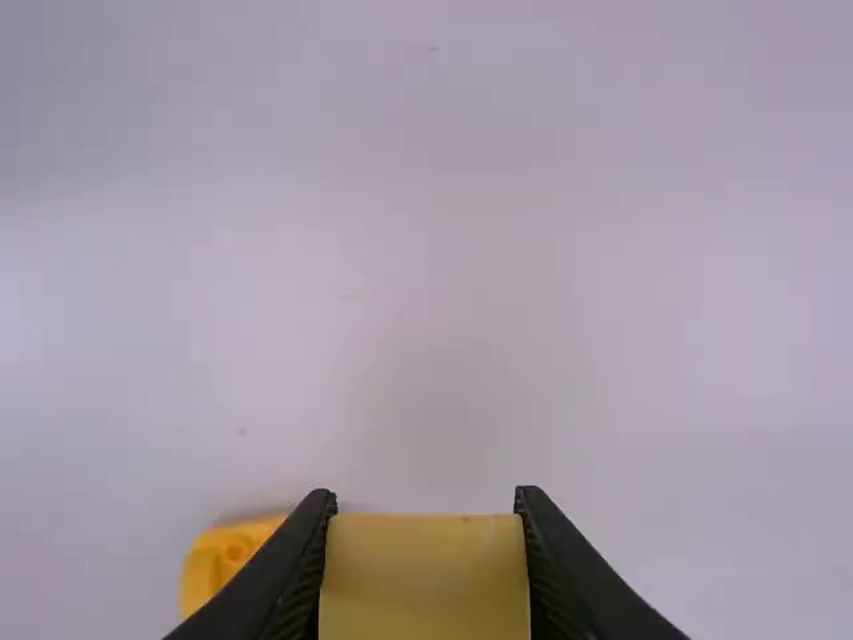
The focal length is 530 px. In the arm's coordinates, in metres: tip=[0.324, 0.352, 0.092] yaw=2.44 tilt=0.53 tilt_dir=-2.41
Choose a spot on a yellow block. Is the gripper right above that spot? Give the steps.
Yellow block: at (427, 588)
Going straight down, the gripper lands at: (431, 517)
Error right in the image ≈ -0.003 m
Error up in the image ≈ -0.005 m
Image right, in the arm's axes = (cos(yaw), sin(yaw)) = (cos(2.44), sin(2.44)) = (-0.764, 0.645)
Image up, in the arm's axes = (-sin(yaw), cos(yaw)) = (-0.645, -0.764)
Move = error right × image right + error up × image up = -0.003 × (-0.764, 0.645) + (-0.005) × (-0.645, -0.764) = (0.006, 0.002) m
Goal = tip + move = (0.324, 0.352) + (0.006, 0.002) = (0.330, 0.354) m
Distance to move = √(0.006² + 0.002²) = 0.006 m
Lined up (within 0.02 m)? 0.006 < 0.02, so yes
